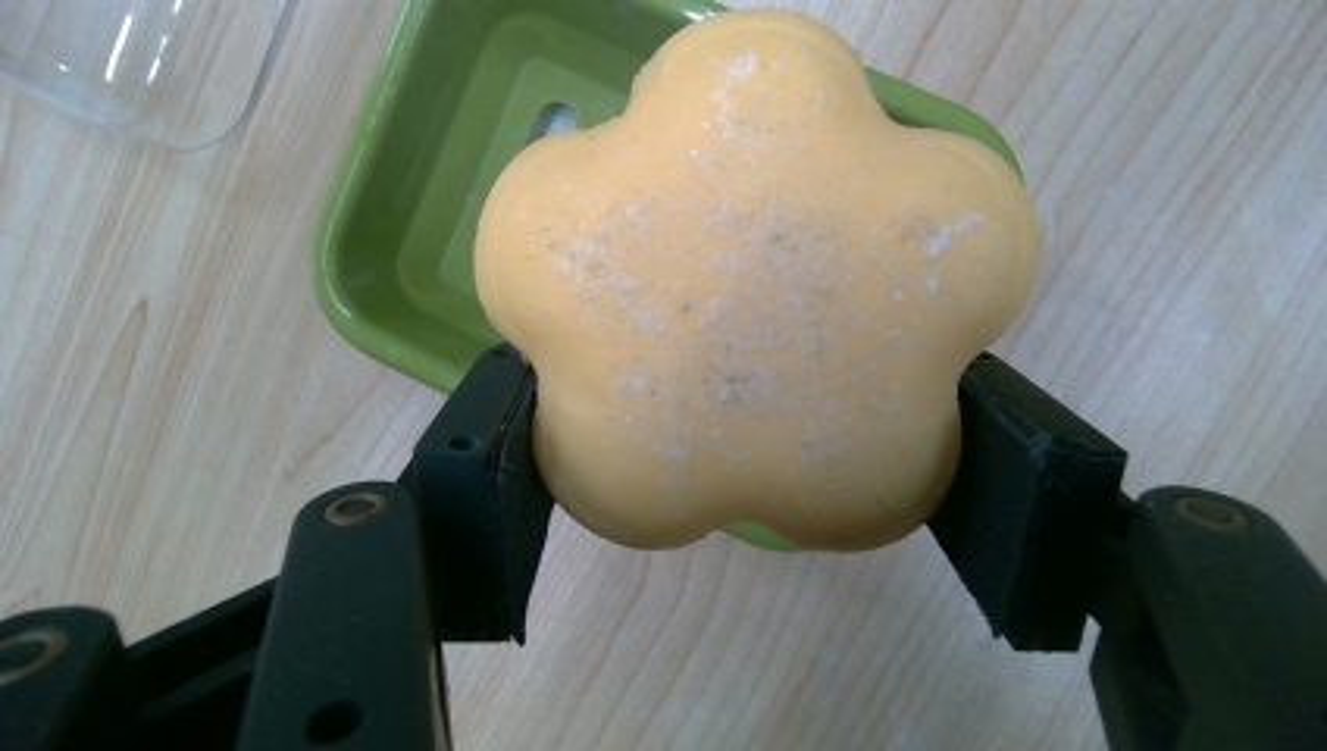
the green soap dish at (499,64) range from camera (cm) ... 15.2
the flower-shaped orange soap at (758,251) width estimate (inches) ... 2.2
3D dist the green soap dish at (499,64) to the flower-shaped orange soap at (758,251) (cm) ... 11.5
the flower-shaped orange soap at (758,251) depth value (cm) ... 6.4
